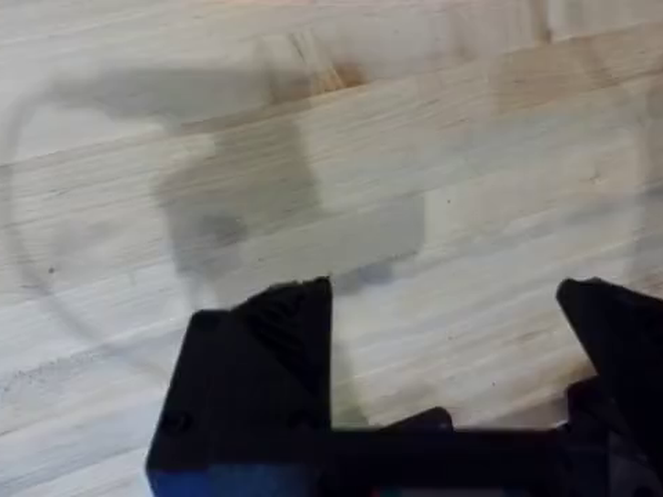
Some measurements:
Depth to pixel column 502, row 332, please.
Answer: The depth is 46.0cm.
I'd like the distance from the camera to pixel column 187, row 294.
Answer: Maybe 37.7cm.
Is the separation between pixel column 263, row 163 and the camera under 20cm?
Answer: No.
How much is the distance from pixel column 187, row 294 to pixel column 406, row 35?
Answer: ~25.5cm
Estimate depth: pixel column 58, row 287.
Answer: Looks like 35.2cm.
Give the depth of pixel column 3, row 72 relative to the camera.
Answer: It's about 31.7cm away.
